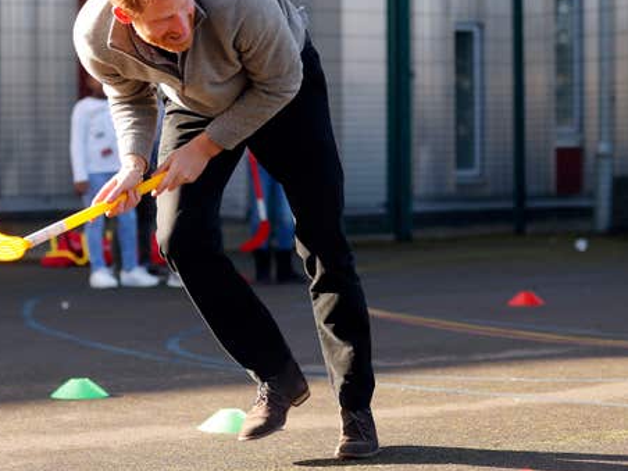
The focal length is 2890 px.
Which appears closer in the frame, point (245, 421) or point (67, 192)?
point (245, 421)

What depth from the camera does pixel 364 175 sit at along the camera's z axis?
28.1 m

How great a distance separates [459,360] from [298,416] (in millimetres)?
2947

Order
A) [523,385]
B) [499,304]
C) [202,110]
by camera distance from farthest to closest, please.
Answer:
[499,304] → [523,385] → [202,110]

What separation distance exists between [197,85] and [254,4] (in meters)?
0.35

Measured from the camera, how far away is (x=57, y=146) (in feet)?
93.0

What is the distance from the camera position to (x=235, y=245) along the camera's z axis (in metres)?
26.7

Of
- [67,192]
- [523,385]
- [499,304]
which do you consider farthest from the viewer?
[67,192]

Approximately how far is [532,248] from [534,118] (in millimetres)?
4202

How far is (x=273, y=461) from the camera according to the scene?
29.1 ft

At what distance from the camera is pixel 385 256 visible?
2500 cm

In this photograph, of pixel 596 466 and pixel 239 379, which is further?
pixel 239 379

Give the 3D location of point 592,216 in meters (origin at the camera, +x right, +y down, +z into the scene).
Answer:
(2.85, -0.20, 29.56)

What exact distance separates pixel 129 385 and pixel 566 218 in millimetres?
18466

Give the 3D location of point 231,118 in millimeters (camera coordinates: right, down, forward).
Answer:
(-239, -338, 8356)

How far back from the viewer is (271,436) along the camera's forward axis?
970 cm

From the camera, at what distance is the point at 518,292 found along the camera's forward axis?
19553 millimetres

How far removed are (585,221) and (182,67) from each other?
2226 cm

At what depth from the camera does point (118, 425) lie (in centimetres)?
1025

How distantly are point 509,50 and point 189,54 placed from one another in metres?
22.4

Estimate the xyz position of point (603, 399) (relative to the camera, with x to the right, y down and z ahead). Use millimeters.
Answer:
(1111, 629, 11073)

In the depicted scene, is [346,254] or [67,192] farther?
[67,192]

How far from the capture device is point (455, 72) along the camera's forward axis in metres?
30.2
